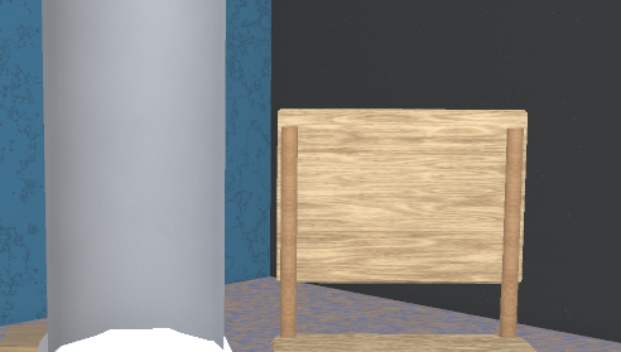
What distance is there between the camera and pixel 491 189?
1.74 metres

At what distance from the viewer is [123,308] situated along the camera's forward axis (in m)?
0.32

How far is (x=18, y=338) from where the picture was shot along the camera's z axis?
98.35 inches

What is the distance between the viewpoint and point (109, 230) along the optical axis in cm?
31.5

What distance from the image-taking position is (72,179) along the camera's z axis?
1.043 ft

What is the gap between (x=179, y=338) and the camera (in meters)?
0.31

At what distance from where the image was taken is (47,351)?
34.6 centimetres

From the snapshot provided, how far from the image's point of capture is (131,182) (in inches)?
12.33

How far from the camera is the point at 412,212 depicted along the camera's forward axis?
68.23 inches
